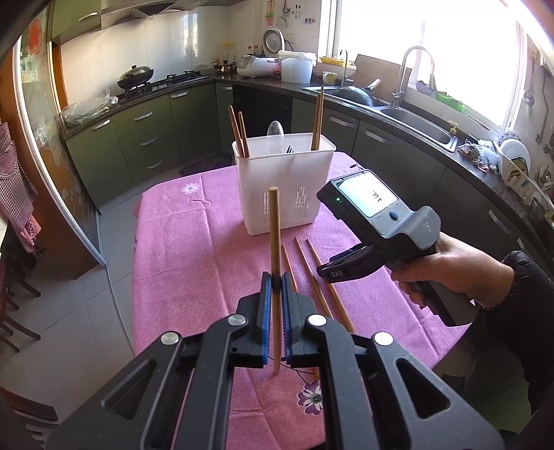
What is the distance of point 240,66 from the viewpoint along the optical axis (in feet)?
3.928

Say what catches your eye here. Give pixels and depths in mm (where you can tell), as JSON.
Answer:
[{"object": "wooden chopstick", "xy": [274, 221], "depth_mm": 113}, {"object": "pink tablecloth", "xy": [194, 262], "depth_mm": 333}, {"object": "sink", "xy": [415, 125]}, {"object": "white utensil holder", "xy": [277, 172], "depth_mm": 286}]

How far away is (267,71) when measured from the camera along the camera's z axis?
1.216m

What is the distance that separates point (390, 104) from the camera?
93.3 cm

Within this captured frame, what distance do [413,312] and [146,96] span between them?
70.18 inches

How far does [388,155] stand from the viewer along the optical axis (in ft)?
2.409

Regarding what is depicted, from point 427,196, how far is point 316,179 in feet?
2.106

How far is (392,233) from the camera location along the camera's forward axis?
178mm

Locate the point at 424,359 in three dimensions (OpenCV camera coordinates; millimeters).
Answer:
(227, 202, 217)

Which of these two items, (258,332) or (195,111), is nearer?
(258,332)

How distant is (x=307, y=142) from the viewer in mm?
326

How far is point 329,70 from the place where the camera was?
117.0cm

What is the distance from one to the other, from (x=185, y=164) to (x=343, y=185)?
1845 millimetres

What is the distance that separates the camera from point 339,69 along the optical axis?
112.4 centimetres

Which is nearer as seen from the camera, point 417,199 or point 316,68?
point 417,199

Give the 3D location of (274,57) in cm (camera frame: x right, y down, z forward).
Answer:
(-0.6, -121.7, 117.9)

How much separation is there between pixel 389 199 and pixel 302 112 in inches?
36.99

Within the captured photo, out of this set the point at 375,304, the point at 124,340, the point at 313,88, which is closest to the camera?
the point at 375,304
